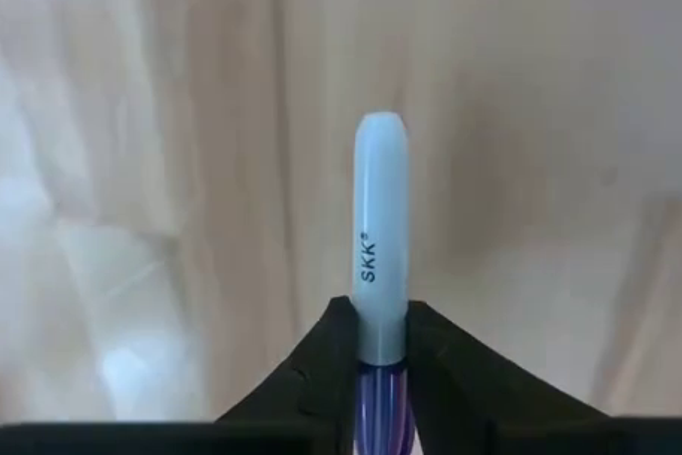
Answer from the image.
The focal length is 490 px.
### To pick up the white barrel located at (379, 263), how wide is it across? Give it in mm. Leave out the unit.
10

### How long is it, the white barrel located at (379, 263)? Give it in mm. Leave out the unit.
48

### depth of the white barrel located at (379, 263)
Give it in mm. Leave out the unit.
93

